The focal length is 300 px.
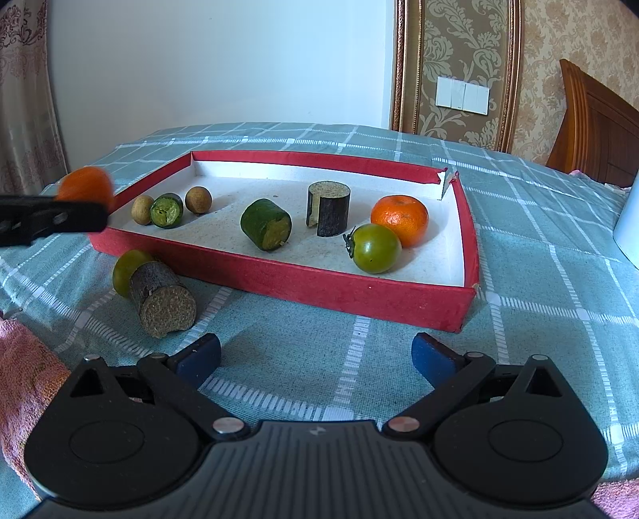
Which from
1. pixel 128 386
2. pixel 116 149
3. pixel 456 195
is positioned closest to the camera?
pixel 128 386

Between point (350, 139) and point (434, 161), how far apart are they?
15.9 centimetres

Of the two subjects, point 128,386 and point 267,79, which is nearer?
point 128,386

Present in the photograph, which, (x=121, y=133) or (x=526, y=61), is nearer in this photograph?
(x=526, y=61)

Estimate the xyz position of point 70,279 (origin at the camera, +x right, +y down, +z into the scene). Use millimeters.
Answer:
(-215, 11, 196)

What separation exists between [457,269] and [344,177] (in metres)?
0.164

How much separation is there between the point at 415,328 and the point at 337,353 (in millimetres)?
49

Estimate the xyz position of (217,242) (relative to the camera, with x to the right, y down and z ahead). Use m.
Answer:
(-0.080, -0.019, 0.231)

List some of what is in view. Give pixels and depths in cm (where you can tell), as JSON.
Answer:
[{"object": "checked cloth", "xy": [539, 247], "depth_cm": 23.4}, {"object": "pink towel", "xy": [24, 379]}, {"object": "orange", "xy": [86, 187], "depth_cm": 13.4}, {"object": "tray", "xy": [319, 287], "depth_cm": 16.2}, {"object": "green tomato", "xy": [375, 247], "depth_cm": 18.6}]

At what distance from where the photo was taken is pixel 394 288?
5.84 inches

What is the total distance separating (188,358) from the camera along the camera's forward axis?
0.096 m

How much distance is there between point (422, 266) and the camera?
8.16 inches

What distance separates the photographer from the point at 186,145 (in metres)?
0.502

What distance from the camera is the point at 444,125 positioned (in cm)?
73.5

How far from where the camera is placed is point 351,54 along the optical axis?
69.6cm

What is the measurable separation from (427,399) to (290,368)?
0.299 ft

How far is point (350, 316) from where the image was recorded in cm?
17.2

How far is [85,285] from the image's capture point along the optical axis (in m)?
0.190
